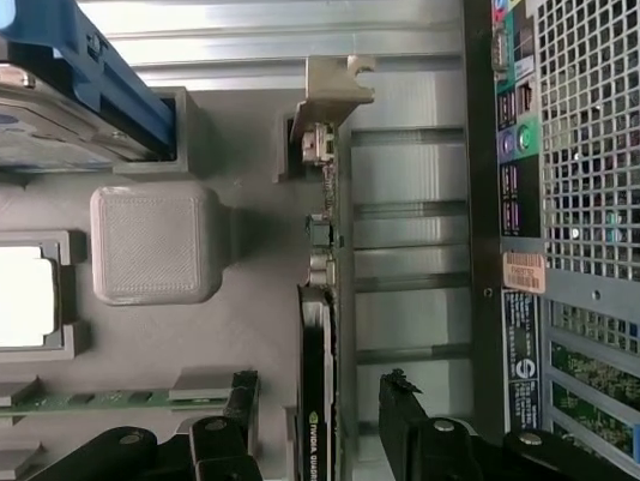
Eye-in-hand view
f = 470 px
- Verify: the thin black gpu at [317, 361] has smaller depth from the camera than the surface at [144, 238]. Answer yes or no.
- No.
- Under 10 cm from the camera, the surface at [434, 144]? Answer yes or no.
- No.
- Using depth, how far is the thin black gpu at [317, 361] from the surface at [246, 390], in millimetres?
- About 48 mm.
